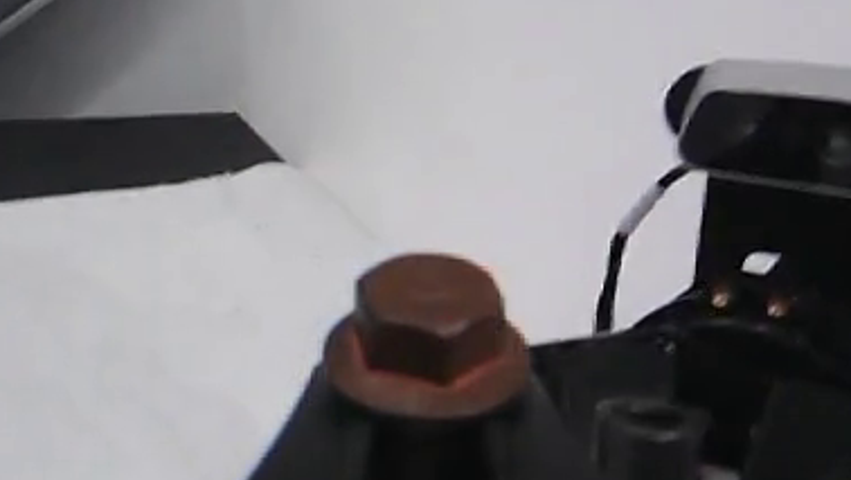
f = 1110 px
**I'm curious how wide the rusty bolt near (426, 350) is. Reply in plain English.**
About 0.018 m, judging by the image.

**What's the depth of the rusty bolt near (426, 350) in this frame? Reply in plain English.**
Roughly 0.097 m from the viewpoint.

